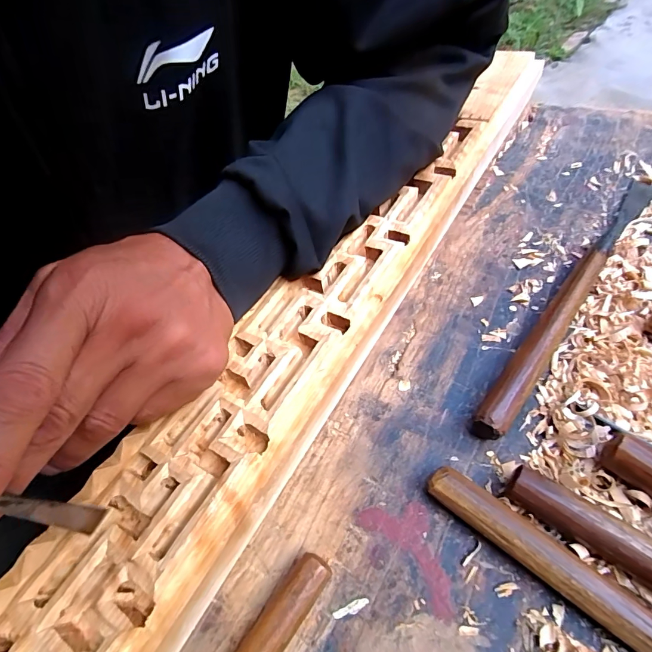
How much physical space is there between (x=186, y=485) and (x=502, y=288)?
229 millimetres

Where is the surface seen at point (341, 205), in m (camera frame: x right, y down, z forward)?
(0.009, -0.074, 0.241)

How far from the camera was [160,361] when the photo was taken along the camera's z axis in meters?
0.166

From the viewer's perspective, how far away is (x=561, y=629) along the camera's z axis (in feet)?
0.505

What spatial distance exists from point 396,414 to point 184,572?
129 millimetres

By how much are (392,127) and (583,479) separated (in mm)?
226

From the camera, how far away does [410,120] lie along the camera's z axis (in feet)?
0.843

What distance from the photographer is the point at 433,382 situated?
0.229 m

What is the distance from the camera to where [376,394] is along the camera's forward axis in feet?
0.752

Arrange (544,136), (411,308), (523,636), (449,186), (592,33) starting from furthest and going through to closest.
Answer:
(592,33) → (544,136) → (449,186) → (411,308) → (523,636)

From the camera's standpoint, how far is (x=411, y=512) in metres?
0.187

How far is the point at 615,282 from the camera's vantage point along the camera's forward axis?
0.253 m

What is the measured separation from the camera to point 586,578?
15.1 centimetres

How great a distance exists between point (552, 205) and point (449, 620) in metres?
0.292

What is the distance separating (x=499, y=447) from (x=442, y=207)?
17.3 cm

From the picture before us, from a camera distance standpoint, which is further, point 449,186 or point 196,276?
point 449,186

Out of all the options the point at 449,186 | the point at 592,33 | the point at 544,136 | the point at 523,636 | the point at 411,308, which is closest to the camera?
the point at 523,636

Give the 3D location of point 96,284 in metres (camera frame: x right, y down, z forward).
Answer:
(-0.091, -0.016, 0.152)

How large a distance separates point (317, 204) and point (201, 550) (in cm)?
19.6

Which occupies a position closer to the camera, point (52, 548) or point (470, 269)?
point (52, 548)

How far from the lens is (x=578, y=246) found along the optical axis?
0.916ft

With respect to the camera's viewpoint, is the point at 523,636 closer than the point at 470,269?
Yes

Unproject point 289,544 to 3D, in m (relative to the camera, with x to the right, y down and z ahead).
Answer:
(-0.018, 0.108, 0.186)
